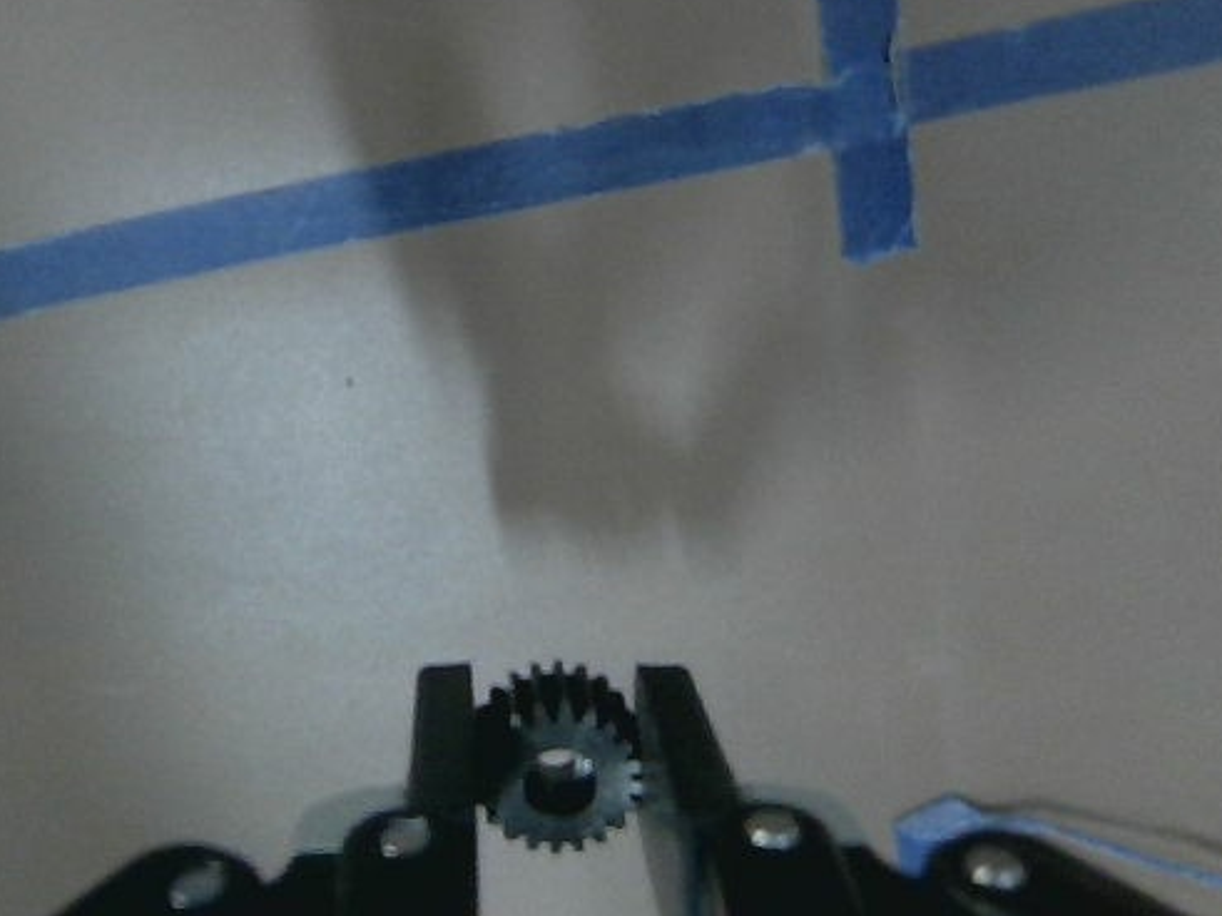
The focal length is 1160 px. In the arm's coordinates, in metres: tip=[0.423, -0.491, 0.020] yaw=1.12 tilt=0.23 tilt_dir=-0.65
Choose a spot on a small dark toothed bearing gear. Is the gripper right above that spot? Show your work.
Small dark toothed bearing gear: at (563, 782)
Where the gripper would land: (553, 737)
Gap right in the picture ≈ 0.001 m
Gap up in the picture ≈ 0.000 m
Picture right, in the arm's axes = (cos(yaw), sin(yaw)) = (cos(1.12), sin(1.12)) = (0.436, 0.900)
Picture up, in the arm's axes = (-sin(yaw), cos(yaw)) = (-0.900, 0.436)
Move = gap right * picture right + gap up * picture up = 0.001 * (0.436, 0.900) + 0.000 * (-0.900, 0.436) = (0.000, 0.001) m
Goal = tip + move = (0.423, -0.491) + (0.000, 0.001) = (0.423, -0.490) m
Distance to move = sqrt(0.000^2 + 0.001^2) = 0.001 m
Lined up (within 0.02 m)? 0.001 < 0.02, so yes
